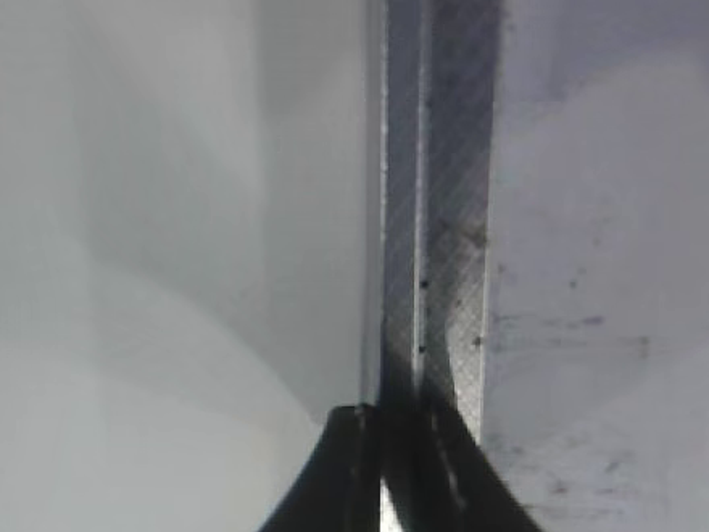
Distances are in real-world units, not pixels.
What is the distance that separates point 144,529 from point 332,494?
0.180 feet

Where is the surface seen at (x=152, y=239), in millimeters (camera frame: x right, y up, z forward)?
(-30, 4, 118)

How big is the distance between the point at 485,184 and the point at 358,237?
21 millimetres

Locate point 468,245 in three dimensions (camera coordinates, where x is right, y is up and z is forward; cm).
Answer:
(1.7, 0.3, 11.7)

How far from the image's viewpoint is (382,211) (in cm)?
11.7

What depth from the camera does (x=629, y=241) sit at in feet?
0.388

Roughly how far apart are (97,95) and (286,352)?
0.047 metres

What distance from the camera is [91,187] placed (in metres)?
0.116

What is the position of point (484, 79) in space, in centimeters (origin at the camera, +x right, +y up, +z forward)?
(1.8, 2.6, 11.1)

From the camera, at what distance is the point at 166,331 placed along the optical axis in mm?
123

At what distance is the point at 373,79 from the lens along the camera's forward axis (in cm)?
11.3

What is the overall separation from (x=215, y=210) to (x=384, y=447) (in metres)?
0.045

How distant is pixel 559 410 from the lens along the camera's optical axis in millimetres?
125

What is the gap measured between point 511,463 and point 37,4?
9.7cm

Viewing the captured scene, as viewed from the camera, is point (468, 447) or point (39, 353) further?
point (39, 353)

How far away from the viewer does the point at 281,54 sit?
0.112 m

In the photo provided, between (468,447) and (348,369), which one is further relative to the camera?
(348,369)

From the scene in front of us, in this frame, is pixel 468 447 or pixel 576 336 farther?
pixel 576 336

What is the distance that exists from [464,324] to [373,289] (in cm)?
1.5

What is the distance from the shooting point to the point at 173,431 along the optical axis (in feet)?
0.418

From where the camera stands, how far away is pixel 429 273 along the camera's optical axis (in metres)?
0.118
